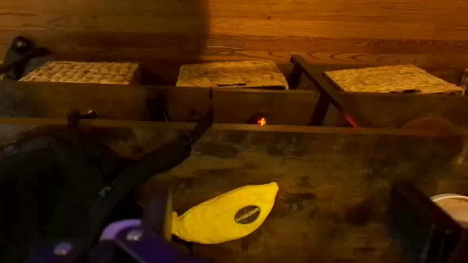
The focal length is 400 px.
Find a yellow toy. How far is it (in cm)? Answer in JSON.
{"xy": [214, 221], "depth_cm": 72.7}
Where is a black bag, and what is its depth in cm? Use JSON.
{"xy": [18, 203], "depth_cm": 66.9}
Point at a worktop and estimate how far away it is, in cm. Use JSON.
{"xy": [335, 168], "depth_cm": 73.4}
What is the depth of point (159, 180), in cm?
74.5
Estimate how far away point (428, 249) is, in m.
0.13
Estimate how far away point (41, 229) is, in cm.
67.7
